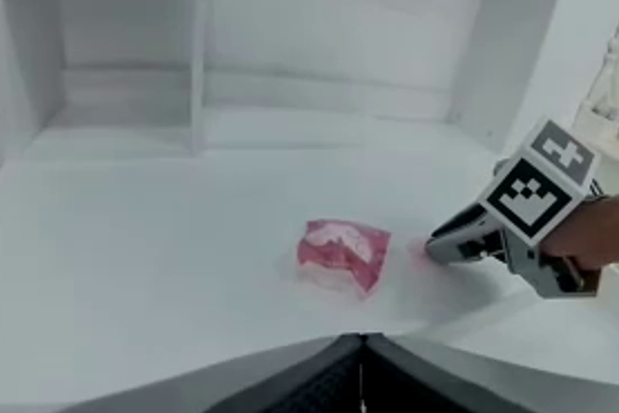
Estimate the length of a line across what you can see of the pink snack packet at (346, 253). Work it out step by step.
Physical span ≈ 8.8 cm
Endpoints: (300, 238), (383, 265)
Span in pixels = √((383 − 300)² + (265 − 238)²) = 87 px
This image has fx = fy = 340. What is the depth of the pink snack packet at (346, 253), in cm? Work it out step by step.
Depth = focal length × physical span ÷ span in pixels = 340 × 8.8 ÷ 87 = 34.4 cm
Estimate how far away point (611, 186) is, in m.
1.181
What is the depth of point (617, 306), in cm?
53.0
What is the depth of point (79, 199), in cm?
34.2
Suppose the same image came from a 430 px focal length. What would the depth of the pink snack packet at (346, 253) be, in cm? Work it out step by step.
Depth = focal length × physical span ÷ span in pixels = 430 × 8.8 ÷ 87 = 43.5 cm
